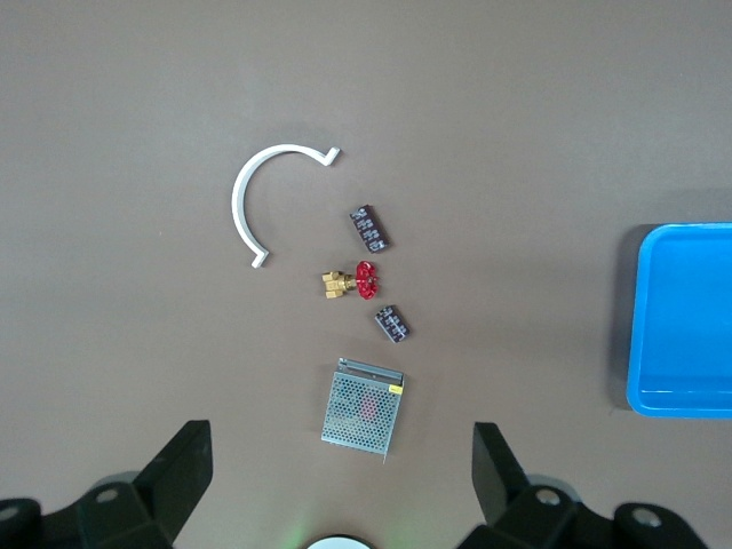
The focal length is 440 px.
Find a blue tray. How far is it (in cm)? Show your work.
Pixel: (686, 400)
Edge pixels: (678, 223), (678, 418)
Apparent size = 418 - 223 = 195 px
Physical size ~ 26.4 cm
Distance from the camera = focal length * physical size / apparent size = 440 * 26.4 / 195 = 59.6 cm
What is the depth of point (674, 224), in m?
0.555
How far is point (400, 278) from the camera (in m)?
0.627
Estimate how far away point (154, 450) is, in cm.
71.4
